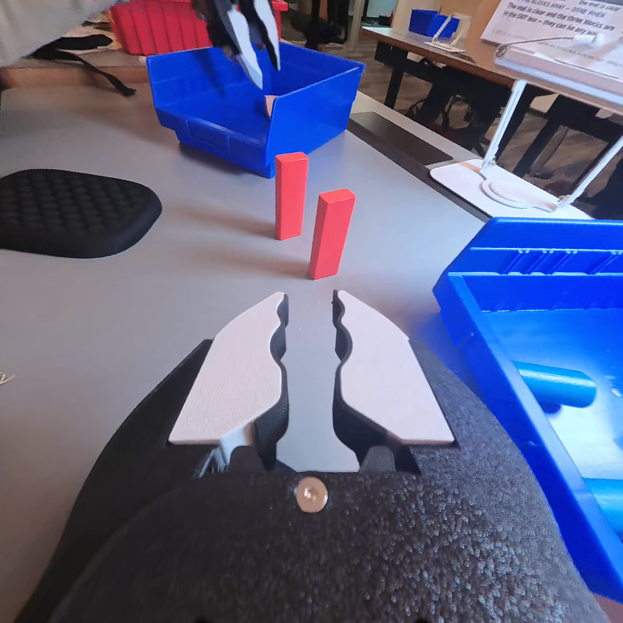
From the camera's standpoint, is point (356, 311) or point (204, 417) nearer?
point (204, 417)

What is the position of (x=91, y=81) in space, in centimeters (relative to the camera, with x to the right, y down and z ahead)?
(-45.6, -47.6, 54.1)

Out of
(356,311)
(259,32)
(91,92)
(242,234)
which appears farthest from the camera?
(91,92)

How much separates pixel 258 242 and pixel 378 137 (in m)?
0.409

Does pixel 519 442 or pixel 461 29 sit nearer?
pixel 519 442

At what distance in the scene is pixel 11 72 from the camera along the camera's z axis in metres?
0.483

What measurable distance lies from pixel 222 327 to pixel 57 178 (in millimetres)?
288

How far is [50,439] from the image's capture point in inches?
6.74

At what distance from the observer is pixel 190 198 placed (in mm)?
345

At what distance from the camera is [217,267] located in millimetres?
277

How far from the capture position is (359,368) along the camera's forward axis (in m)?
0.082

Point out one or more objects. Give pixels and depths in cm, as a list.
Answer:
- table (221, 201): 34.8 cm

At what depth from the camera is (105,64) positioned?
21.72 inches

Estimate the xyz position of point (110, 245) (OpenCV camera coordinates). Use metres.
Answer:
(-0.205, -0.067, 0.266)

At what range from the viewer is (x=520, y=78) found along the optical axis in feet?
1.089

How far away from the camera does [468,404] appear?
7.1 cm

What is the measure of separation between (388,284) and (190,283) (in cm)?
20.8

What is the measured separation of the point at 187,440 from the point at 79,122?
62.5 cm
